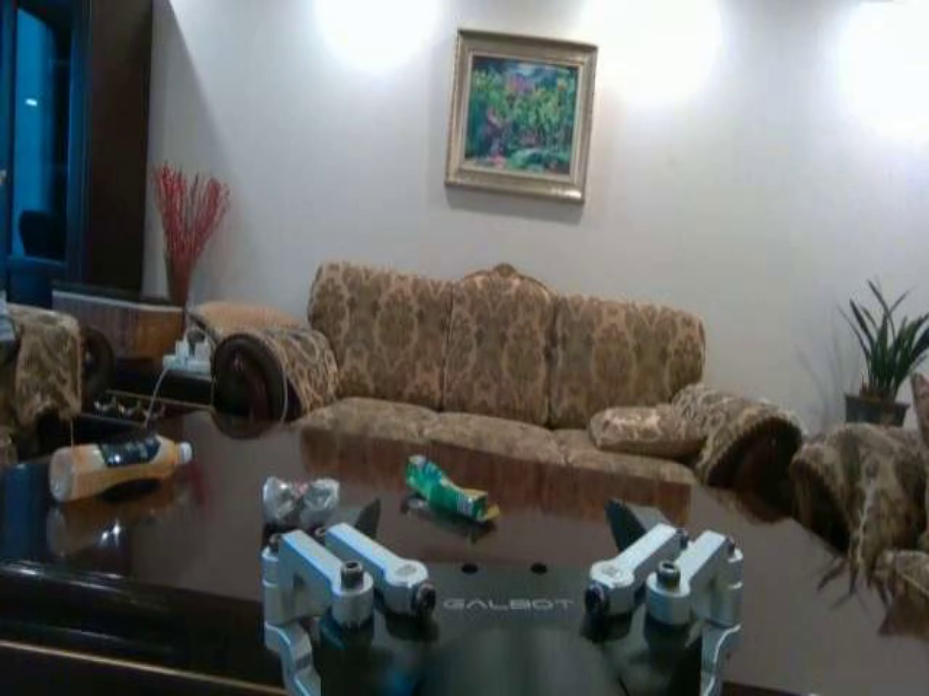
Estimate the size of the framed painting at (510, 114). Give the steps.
Physical size ≈ 79.6 cm
Edges: (452, 109), (592, 123)
Size in the image = √((592 − 452)² + (123 − 109)²) = 141 px
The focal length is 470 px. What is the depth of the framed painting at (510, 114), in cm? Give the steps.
Distance = focal length × physical size / size in the image = 470 × 79.6 / 141 = 265.3 cm
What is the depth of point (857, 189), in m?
2.587
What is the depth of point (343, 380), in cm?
240.1
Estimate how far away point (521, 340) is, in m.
2.412
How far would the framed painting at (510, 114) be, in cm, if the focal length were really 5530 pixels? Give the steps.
Distance = focal length × physical size / size in the image = 5530 × 79.6 / 141 = 3121.9 cm
